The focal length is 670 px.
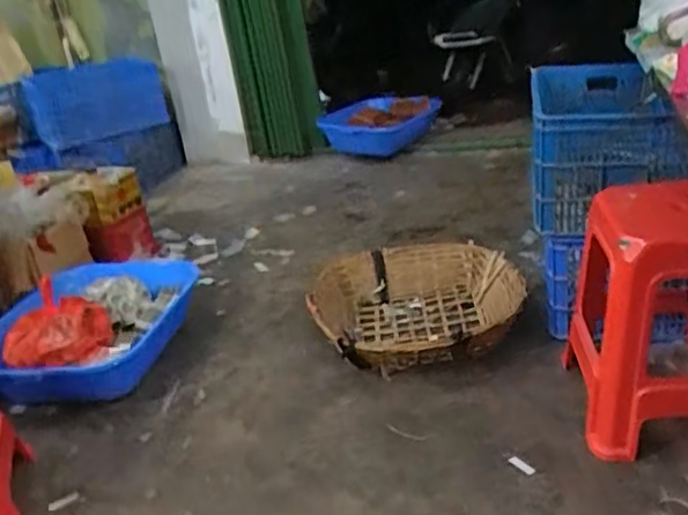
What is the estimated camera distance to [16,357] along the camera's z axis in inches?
77.11

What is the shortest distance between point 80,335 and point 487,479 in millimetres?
1176

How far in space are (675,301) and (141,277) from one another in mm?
1583

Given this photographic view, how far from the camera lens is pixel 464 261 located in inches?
80.95

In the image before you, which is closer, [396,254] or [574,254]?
[574,254]

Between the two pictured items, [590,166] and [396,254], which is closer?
[590,166]

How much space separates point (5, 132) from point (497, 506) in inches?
62.31

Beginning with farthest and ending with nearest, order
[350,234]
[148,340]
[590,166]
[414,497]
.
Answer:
[350,234] > [148,340] > [590,166] > [414,497]

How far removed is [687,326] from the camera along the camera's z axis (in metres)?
1.633

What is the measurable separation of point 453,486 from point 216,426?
2.144ft

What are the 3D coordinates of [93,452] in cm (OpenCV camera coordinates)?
(-61.9, 48.2, 168.3)

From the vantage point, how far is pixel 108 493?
1507 mm

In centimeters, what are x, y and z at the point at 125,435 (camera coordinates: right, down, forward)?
(-56.1, 46.0, 174.6)

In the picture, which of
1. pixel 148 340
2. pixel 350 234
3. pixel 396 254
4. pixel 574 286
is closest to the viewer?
pixel 574 286

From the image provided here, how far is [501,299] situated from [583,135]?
24.73 inches

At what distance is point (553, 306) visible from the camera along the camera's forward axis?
1732 mm

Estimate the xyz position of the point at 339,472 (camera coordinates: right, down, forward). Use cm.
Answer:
(-0.9, 46.5, 143.7)

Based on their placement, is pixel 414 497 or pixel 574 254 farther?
pixel 574 254

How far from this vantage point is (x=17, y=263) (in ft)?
6.798

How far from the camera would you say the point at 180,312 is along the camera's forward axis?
2119mm

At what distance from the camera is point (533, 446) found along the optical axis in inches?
57.37

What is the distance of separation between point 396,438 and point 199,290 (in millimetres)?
1056

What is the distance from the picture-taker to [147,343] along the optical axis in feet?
6.301
